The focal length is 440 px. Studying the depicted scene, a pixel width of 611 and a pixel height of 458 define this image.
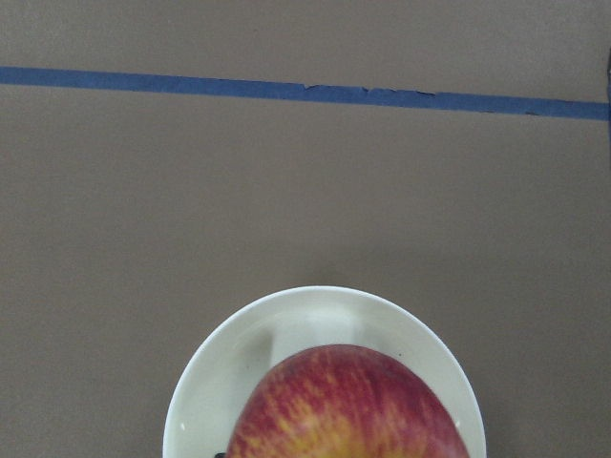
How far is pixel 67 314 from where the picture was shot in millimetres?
218

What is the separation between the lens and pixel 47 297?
21.9 centimetres

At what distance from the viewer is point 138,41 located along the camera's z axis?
0.238 meters

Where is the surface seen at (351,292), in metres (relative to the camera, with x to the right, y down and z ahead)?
(0.019, 0.026, 0.187)

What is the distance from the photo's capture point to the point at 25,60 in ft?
0.773

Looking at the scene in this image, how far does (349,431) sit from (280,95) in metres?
0.165

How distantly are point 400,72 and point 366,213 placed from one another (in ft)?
0.258

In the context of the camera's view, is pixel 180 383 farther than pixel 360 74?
No

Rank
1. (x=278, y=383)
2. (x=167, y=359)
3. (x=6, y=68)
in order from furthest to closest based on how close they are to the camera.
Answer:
(x=6, y=68) → (x=167, y=359) → (x=278, y=383)

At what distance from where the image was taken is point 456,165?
0.230 metres

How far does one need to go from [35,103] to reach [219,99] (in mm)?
96

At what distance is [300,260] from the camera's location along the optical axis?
22.2 cm

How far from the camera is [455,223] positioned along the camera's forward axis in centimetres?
22.5

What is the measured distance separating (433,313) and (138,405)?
0.149 meters

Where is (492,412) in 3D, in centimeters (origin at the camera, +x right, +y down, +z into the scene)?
(8.9, 8.7, 21.2)

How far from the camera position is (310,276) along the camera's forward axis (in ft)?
0.724

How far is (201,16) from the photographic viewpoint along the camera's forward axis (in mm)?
240

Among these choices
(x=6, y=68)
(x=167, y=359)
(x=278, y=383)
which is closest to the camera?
(x=278, y=383)

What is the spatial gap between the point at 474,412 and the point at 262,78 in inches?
7.40

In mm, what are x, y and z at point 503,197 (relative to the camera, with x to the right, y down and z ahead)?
(101, -18, 228)

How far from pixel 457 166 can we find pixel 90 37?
207 millimetres

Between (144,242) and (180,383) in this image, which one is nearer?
(180,383)

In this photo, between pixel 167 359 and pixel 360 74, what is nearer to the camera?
pixel 167 359
